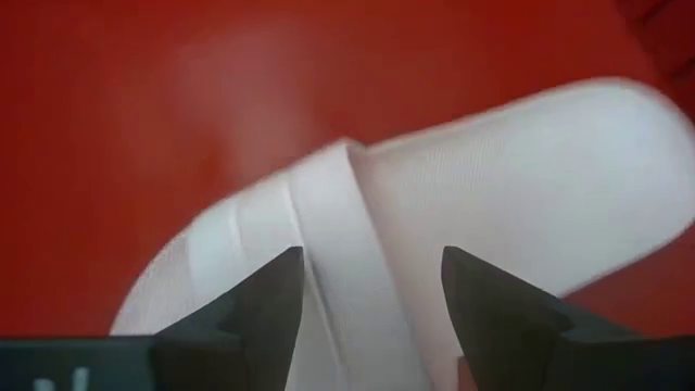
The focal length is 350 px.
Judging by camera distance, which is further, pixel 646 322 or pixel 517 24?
pixel 517 24

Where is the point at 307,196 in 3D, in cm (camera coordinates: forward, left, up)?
(12.3, 1.3, 0.0)

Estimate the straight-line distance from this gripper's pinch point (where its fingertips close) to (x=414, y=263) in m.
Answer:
0.032

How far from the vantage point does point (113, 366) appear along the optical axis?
3.5cm

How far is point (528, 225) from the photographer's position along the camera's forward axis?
0.140 m

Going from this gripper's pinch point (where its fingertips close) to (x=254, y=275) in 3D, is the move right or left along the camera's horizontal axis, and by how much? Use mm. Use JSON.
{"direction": "left", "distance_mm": 32}

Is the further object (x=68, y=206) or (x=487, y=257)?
(x=68, y=206)

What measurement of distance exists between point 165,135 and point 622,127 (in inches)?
8.25

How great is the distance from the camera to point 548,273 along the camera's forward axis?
0.136 metres

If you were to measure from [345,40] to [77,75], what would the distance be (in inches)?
5.68

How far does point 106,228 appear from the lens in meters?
0.167

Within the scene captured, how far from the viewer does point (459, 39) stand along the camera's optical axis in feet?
0.595

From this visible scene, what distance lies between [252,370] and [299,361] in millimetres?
57

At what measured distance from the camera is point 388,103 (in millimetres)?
175

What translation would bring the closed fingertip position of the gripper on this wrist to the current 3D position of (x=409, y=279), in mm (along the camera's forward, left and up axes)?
(23, -14, -13)

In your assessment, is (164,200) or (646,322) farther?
(164,200)

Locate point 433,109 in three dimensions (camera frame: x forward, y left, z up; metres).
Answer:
(0.173, -0.044, 0.043)

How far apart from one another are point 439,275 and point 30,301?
0.598ft

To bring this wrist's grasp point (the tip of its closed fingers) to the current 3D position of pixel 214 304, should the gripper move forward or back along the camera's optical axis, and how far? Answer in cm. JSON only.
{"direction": "back", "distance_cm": 4.1}

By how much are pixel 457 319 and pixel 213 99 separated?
0.154 metres

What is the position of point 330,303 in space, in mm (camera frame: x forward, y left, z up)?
(114, 5, -34)

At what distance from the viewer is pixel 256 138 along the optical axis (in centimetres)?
17.3

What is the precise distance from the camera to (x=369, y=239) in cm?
11.7

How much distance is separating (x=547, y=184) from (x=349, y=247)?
0.291 feet

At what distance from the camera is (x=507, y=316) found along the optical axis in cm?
7.2
